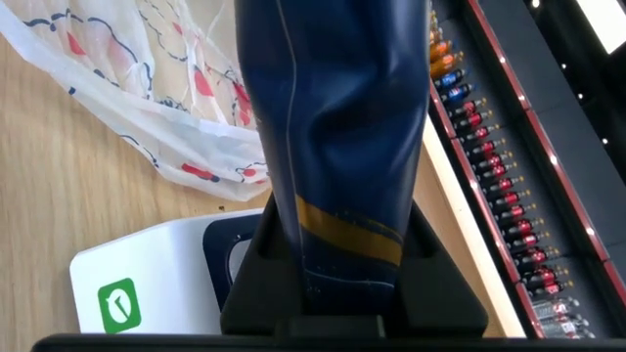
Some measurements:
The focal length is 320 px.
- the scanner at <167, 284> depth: 12 centimeters.
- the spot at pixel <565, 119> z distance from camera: 180 centimeters.
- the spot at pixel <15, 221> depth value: 12 centimeters.
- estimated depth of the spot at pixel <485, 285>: 35 centimeters.
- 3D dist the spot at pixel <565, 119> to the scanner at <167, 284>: 228 centimeters.
